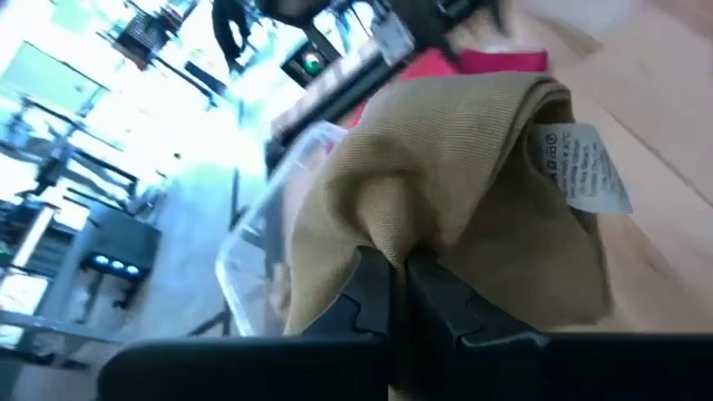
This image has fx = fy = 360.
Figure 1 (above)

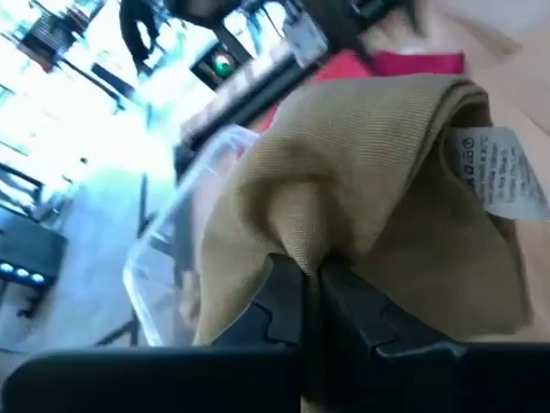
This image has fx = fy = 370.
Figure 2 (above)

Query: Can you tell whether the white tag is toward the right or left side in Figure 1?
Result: right
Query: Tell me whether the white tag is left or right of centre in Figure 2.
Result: right
